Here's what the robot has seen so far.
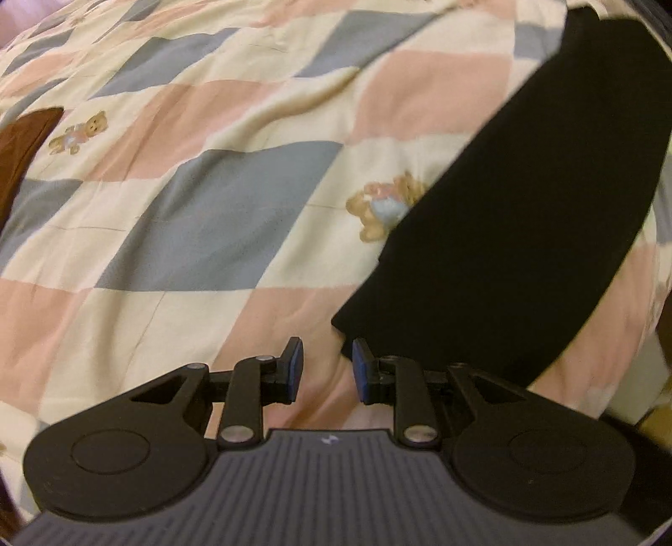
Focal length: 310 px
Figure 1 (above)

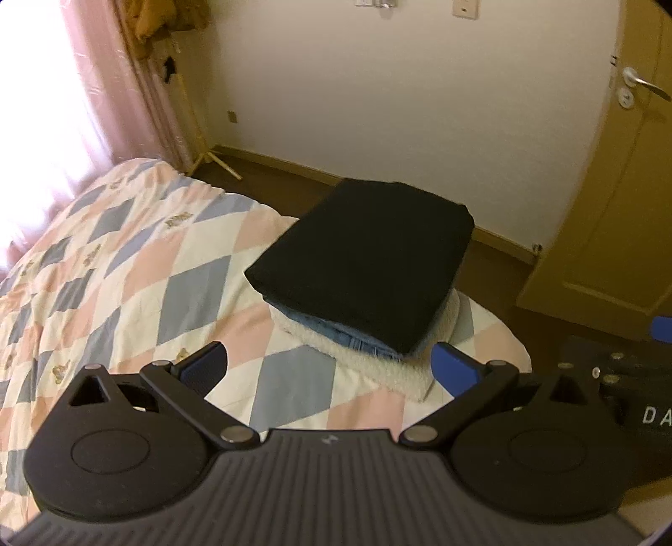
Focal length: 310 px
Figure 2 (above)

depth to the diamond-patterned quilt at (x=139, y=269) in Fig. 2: 60.0 centimetres.
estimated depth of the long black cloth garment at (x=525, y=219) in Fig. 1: 19.7 centimetres.
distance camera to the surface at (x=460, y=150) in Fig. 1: 23.1 centimetres.
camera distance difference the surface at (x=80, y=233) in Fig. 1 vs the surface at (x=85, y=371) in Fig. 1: 3.3 centimetres.
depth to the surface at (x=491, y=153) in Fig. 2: 111.6 centimetres.
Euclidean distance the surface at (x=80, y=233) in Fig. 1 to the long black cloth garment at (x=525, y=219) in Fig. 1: 36.1 centimetres.
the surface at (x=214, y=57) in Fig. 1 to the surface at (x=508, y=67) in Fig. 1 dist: 32.4 centimetres.
